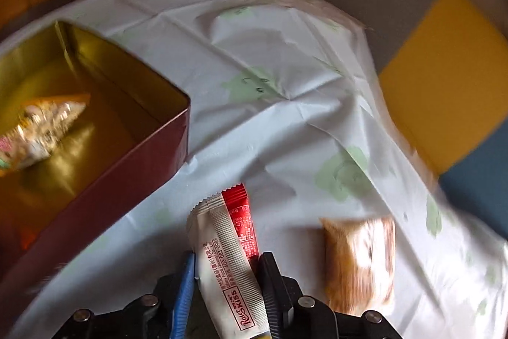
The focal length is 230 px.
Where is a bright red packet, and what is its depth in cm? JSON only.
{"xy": [235, 197], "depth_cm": 13.0}
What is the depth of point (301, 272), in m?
0.144
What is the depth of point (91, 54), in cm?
17.4
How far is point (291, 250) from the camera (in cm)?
14.8
